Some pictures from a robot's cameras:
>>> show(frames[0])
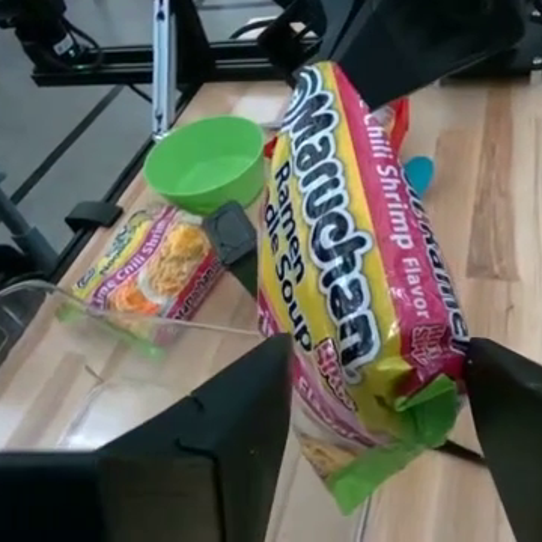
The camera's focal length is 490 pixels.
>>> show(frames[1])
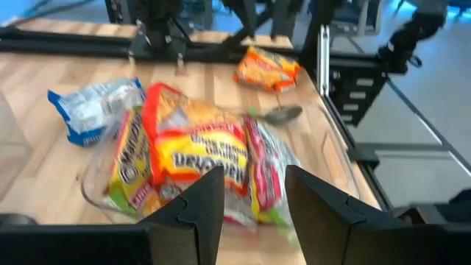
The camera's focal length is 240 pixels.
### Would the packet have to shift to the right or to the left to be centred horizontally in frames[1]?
right

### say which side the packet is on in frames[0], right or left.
right

